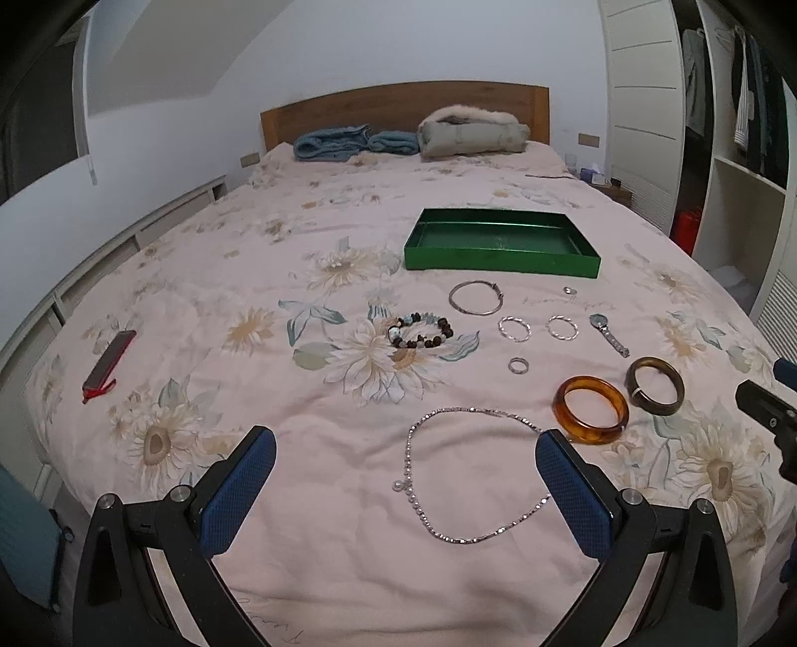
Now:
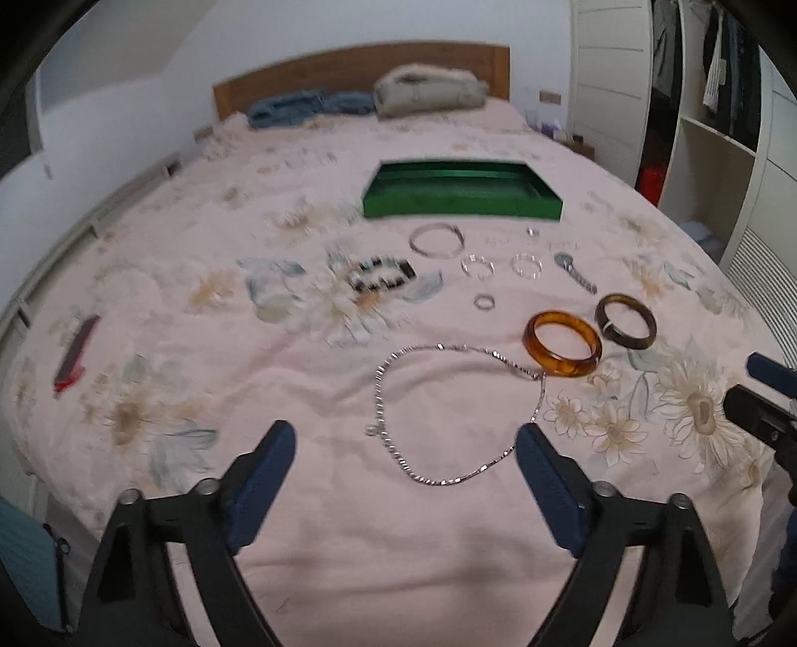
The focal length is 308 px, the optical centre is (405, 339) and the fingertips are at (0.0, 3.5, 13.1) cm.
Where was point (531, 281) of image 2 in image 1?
[565, 344]
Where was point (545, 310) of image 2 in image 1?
[577, 375]
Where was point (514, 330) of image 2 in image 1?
[545, 395]
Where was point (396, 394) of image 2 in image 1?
[426, 453]
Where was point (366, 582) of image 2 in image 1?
[378, 623]
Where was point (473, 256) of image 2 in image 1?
[510, 315]
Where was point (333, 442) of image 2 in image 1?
[361, 493]
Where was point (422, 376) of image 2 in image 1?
[452, 438]
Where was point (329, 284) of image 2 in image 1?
[368, 337]
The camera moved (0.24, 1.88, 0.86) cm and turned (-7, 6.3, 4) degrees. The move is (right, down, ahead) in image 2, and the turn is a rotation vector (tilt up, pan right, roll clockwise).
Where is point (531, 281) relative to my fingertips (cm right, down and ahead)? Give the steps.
Same point in image 1: (565, 344)
Lens distortion: too large to triangulate
Depth ≈ 30.5 cm
Right of the camera ≈ 13.4 cm
Down from the camera ≈ -6.1 cm
From the fingertips = (right, down, depth) - fingertips = (13.4, -6.1, 30.5) - (0.0, 3.5, 13.1) = (13.4, -9.6, 17.4) cm
Would the fingertips close on that exact spot? no
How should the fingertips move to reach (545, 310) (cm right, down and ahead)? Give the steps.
Same point in image 1: (577, 375)
Lens distortion: too large to triangulate
Depth ≈ 27.3 cm
Right of the camera ≈ 13.4 cm
Down from the camera ≈ -2.8 cm
From the fingertips = (right, down, depth) - fingertips = (13.4, -2.8, 27.3) - (0.0, 3.5, 13.1) = (13.4, -6.3, 14.2) cm
Would the fingertips close on that exact spot? no
